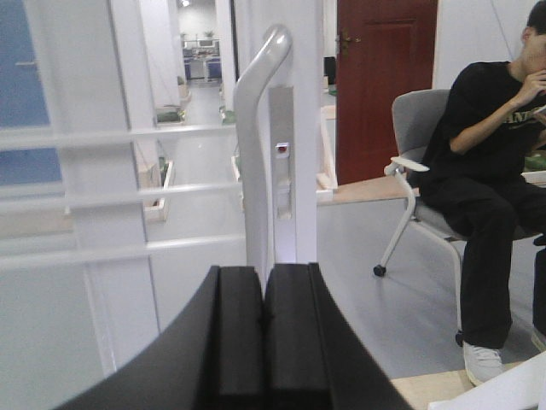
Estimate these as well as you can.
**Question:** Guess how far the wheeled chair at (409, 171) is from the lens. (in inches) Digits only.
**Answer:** 67.4

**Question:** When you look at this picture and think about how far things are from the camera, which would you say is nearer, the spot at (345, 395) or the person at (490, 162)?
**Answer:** spot at (345, 395)

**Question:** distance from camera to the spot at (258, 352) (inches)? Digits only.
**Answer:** 3.3

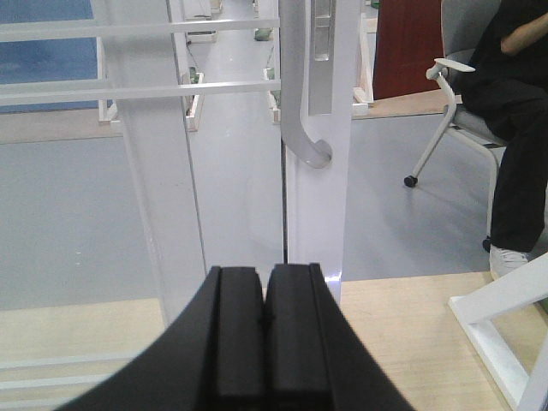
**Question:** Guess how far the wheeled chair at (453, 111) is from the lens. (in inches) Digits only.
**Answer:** 62.9

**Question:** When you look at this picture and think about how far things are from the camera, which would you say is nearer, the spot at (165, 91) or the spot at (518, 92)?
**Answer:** spot at (165, 91)

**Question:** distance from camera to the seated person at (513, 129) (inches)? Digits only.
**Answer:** 51.8

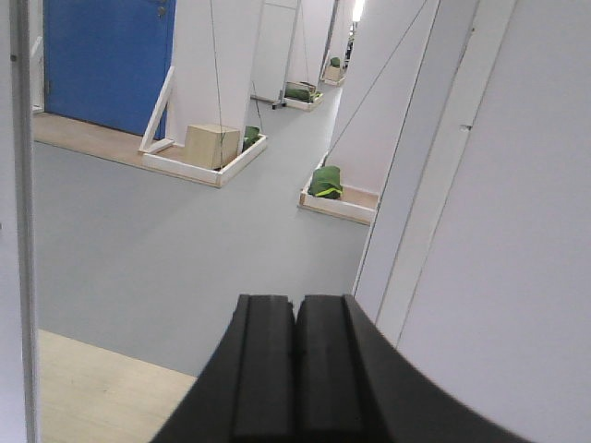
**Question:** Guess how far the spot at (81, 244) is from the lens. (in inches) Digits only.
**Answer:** 79.6

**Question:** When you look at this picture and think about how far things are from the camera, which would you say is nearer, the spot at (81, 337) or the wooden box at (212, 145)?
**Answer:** spot at (81, 337)

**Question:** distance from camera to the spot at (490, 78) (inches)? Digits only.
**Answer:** 16.8

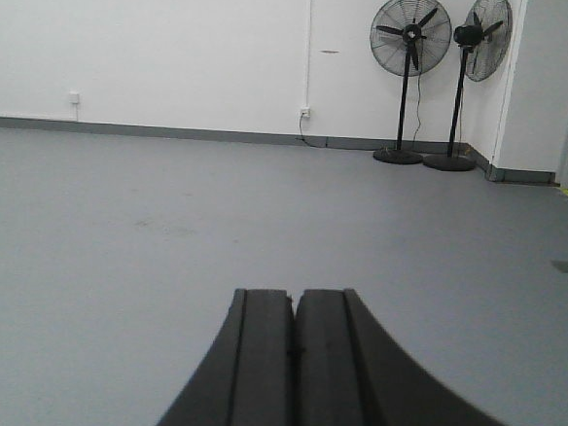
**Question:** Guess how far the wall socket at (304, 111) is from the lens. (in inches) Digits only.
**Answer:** 157.4

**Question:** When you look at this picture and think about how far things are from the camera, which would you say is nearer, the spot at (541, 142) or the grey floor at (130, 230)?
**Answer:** grey floor at (130, 230)

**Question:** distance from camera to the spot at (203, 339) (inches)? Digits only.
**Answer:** 63.0

